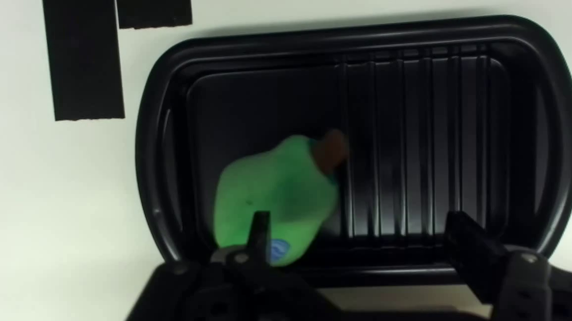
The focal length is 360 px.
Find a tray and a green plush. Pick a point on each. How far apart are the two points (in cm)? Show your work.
Tray: pixel (276, 102), depth ≈ 23.8 cm
Green plush: pixel (276, 192), depth ≈ 20.3 cm
Gap in the image plane ≈ 5.8 cm
Depth gap = 23.8 - 20.3 = 3.5 cm
Straight-line distance = sqrt(gap in the image plane^2 + depth gap^2) = sqrt(5.8^2 + 3.5^2) = 6.8 cm
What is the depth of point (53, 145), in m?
0.259
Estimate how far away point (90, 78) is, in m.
0.251
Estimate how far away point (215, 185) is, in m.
0.250
